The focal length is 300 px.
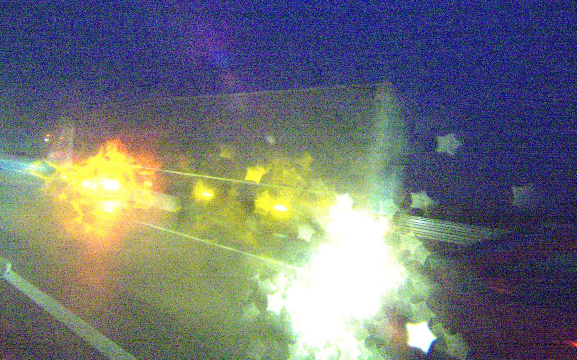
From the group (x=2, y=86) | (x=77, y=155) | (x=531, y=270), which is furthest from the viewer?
(x=2, y=86)

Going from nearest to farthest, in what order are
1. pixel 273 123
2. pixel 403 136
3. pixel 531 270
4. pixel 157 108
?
1. pixel 531 270
2. pixel 403 136
3. pixel 273 123
4. pixel 157 108

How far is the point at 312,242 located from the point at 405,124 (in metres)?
3.45

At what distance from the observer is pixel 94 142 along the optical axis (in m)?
12.3

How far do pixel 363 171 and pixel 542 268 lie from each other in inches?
152

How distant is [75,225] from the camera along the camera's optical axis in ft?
22.6

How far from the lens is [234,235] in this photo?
8.40 meters

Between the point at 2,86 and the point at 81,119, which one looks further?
the point at 2,86

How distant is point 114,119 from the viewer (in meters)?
11.9

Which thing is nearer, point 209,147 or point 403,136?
point 403,136

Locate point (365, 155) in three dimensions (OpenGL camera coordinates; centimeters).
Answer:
(166, 69, -650)

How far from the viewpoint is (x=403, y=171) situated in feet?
20.1

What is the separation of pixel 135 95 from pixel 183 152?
137 inches

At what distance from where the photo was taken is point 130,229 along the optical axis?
24.3 feet

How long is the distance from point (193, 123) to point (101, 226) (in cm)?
395

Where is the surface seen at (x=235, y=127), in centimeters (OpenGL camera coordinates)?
(-158, 169, -859)

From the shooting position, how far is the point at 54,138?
13926 millimetres

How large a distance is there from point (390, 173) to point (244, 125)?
4.29 meters

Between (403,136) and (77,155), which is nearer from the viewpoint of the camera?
(403,136)

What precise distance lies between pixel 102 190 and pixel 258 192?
320 inches

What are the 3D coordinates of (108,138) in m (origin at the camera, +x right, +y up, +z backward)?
(-7.34, 1.95, -12.04)

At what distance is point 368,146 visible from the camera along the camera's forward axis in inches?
256

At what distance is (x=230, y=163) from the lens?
8507mm
